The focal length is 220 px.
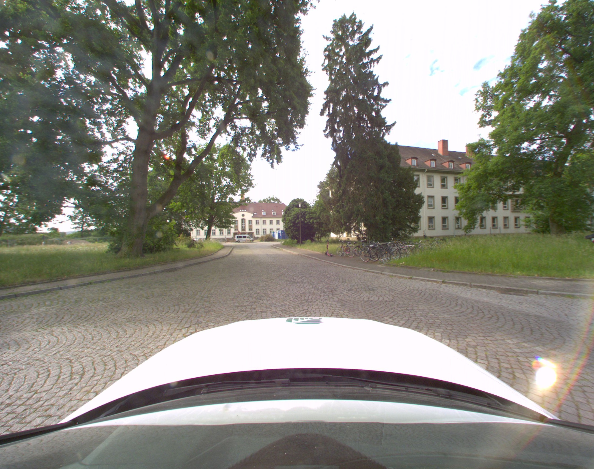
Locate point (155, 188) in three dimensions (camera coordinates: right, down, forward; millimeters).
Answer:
(-12626, -3795, 19273)

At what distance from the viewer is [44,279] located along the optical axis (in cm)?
854

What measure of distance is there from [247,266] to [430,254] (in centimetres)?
887

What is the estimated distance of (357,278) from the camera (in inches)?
307

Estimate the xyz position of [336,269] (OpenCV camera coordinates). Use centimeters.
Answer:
(157, 163, 1002)

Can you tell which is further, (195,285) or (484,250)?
(484,250)

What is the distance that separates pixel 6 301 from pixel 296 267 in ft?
30.2

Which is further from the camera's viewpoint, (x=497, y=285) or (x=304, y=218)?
(x=304, y=218)

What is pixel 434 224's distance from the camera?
3745 centimetres

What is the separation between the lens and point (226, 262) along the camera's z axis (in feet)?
45.3

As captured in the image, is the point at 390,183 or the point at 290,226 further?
the point at 290,226

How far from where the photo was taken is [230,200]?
43.7 m

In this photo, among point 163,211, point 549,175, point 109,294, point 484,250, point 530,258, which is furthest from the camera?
point 549,175

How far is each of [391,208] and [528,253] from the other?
15.9 meters

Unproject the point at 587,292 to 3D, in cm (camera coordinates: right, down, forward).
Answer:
(719, 148, 558)

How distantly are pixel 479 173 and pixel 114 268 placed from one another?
107ft

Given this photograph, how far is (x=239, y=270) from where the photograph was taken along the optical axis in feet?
33.9

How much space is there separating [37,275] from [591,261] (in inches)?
804

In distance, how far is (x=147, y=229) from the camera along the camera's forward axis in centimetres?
1564

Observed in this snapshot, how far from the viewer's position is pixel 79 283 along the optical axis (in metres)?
8.24

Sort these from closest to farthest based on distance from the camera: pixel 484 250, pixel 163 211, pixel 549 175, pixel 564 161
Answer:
pixel 484 250 → pixel 163 211 → pixel 564 161 → pixel 549 175

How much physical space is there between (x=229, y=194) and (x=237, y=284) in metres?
35.6

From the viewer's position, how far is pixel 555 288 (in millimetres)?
6029
